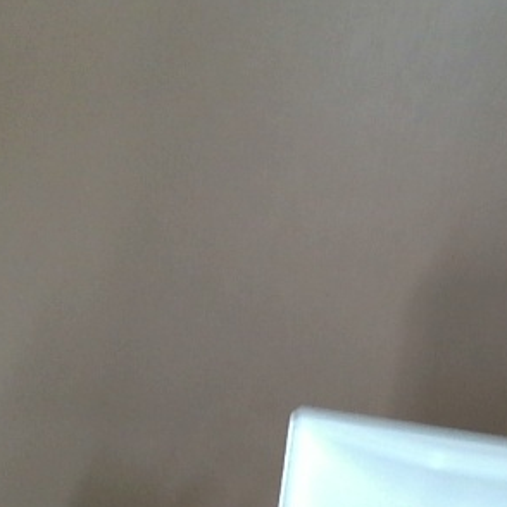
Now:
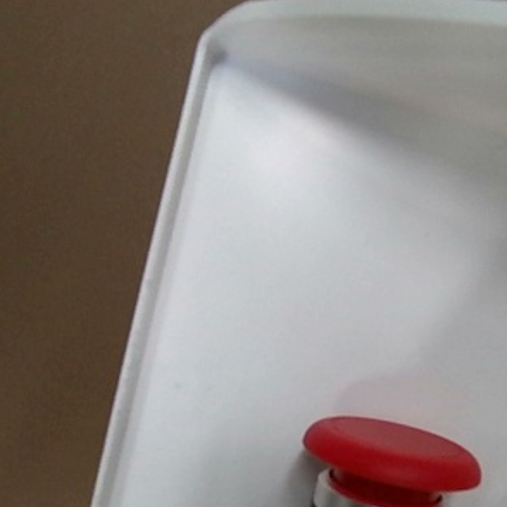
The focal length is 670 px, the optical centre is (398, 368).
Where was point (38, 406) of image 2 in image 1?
out of view
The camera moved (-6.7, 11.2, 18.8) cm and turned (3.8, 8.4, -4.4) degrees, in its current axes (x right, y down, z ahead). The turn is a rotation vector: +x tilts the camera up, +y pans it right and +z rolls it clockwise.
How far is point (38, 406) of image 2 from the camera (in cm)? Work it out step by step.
Same point in image 1: out of view, so can't triangulate
Depth ≈ 29.7 cm
